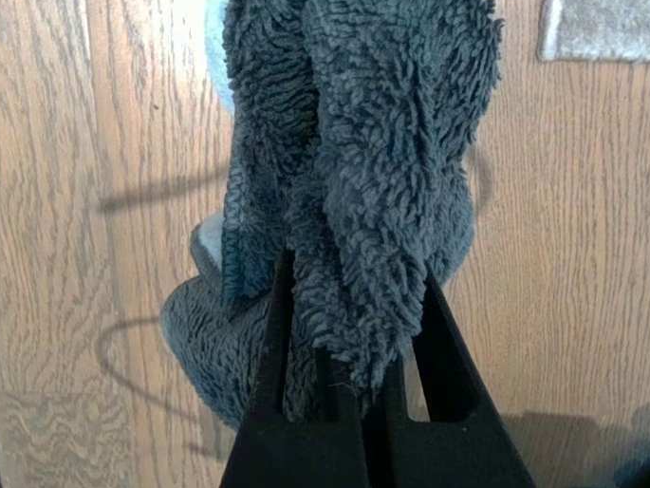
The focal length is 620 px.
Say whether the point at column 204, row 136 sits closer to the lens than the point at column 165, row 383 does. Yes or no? yes
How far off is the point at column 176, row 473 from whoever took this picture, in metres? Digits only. 0.515
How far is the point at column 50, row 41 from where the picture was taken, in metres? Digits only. 0.385
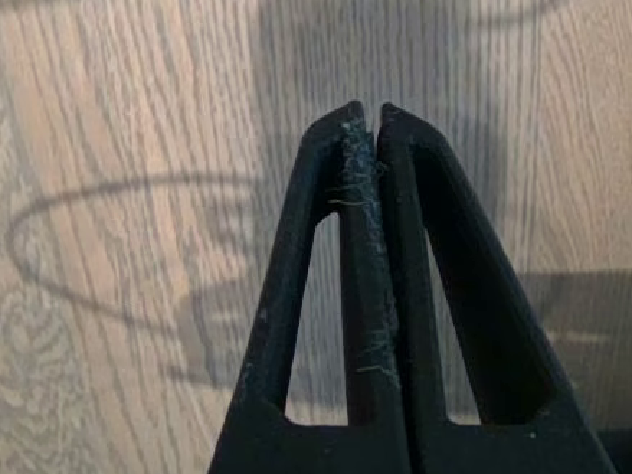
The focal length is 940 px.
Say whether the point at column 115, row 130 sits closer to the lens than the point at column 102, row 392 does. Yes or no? yes
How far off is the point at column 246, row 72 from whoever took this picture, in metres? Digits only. 0.435
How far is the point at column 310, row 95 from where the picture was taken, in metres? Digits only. 0.443
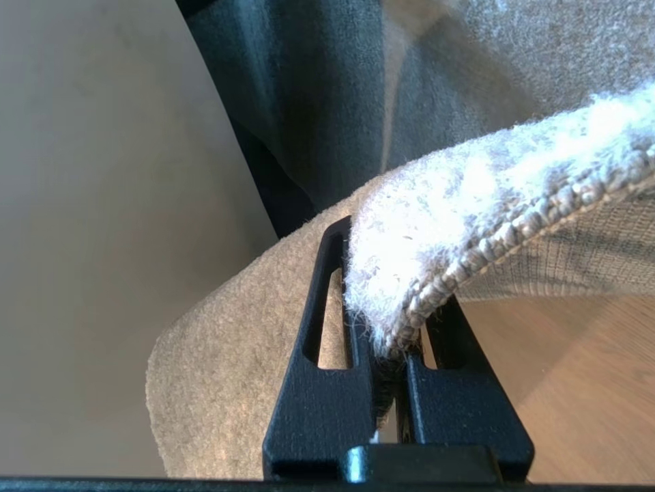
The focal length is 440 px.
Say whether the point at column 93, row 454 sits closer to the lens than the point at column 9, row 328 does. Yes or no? no
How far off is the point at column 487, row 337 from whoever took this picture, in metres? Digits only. 0.425
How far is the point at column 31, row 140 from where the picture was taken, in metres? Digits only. 0.186
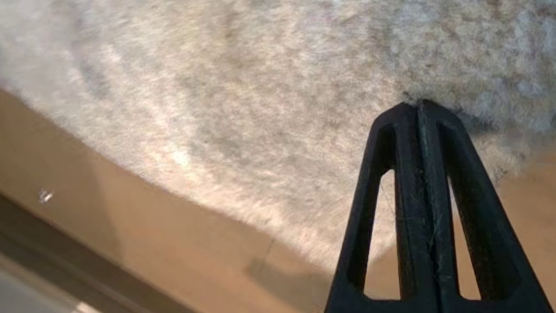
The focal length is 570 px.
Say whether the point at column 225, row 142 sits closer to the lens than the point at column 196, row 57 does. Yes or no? no
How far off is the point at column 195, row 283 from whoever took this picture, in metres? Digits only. 0.587
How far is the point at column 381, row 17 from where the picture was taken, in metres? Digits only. 0.140
